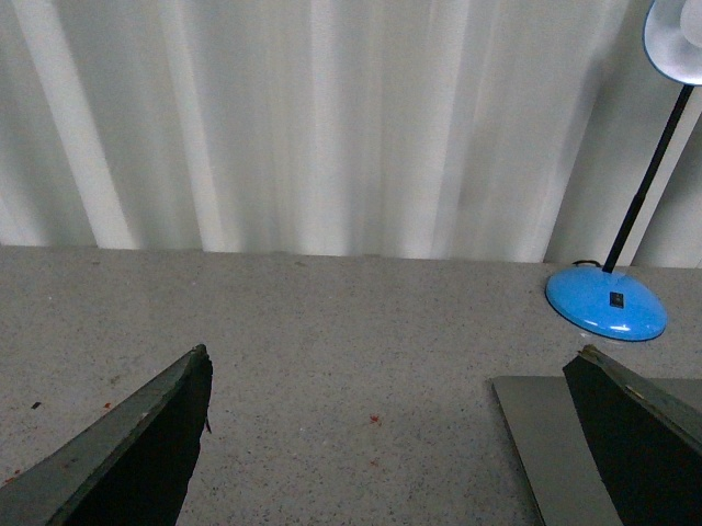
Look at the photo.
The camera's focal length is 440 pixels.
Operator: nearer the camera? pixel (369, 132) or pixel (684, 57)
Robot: pixel (684, 57)
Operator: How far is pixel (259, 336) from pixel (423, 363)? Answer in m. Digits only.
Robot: 0.178
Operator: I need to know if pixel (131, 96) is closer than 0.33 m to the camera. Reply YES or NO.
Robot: NO.
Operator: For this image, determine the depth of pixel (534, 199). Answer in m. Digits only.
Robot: 0.589
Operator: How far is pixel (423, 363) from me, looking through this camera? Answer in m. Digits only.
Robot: 0.453
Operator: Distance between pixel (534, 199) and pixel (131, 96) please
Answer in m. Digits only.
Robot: 0.529
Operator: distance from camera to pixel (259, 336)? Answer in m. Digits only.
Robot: 0.477
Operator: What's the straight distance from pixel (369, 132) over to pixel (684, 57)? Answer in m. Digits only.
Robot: 0.319
